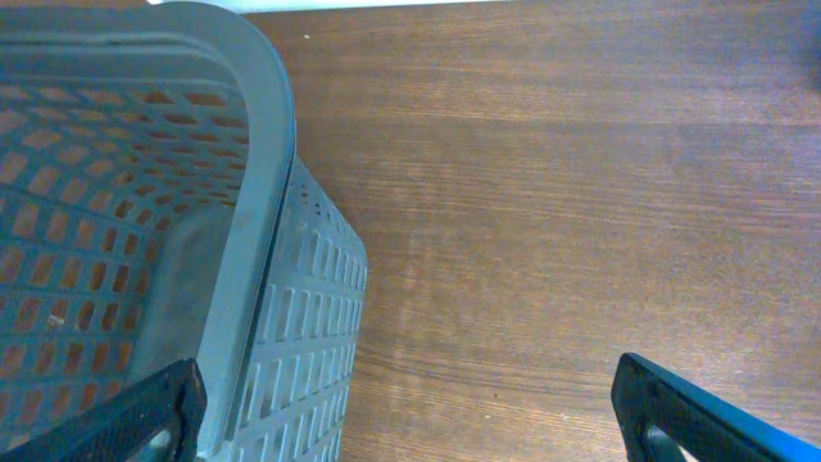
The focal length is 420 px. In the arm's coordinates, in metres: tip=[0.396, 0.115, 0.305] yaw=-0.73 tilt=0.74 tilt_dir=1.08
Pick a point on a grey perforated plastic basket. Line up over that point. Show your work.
Grey perforated plastic basket: at (184, 250)
Going straight down, the gripper lands at: (481, 350)
Error right in the picture ≈ -0.315 m
Error up in the picture ≈ 0.101 m
Picture right, in the arm's axes = (cos(yaw), sin(yaw)) = (cos(-0.73), sin(-0.73)) = (0.745, -0.667)
Picture up, in the arm's axes = (-sin(yaw), cos(yaw)) = (0.667, 0.745)
Move = error right · picture right + error up · picture up = -0.315 · (0.745, -0.667) + 0.101 · (0.667, 0.745) = (-0.167, 0.285) m
Goal = tip + move = (0.396, 0.115) + (-0.167, 0.285) = (0.229, 0.400) m
Distance to move = √((-0.167)² + 0.285²) = 0.330 m
Lined up already (within 0.02 m)? 0.330 ≥ 0.02, so no
